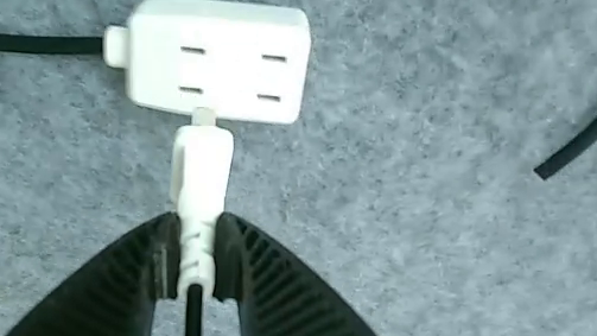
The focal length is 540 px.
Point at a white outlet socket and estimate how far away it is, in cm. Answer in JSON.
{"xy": [215, 69], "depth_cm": 16.2}
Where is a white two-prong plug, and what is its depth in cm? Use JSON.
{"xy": [201, 165], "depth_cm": 13.3}
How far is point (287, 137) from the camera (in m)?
0.19
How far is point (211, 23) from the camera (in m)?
0.15
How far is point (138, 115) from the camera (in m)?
0.19
